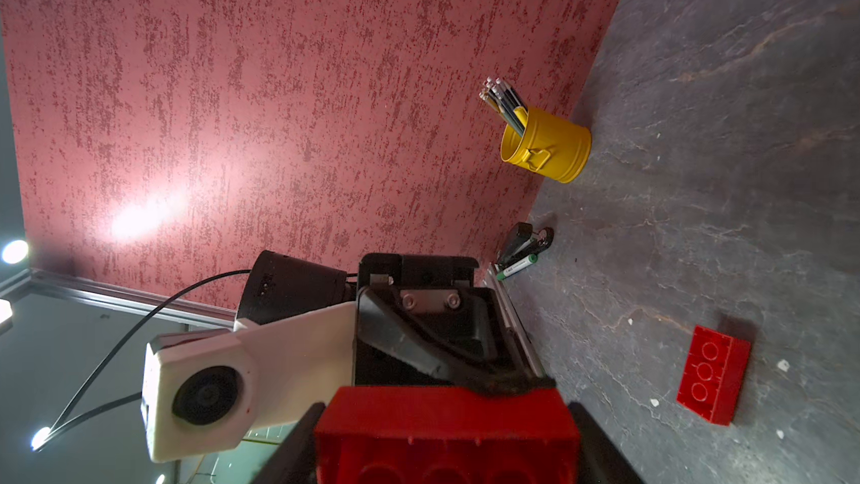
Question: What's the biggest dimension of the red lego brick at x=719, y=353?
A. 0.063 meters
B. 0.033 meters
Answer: A. 0.063 meters

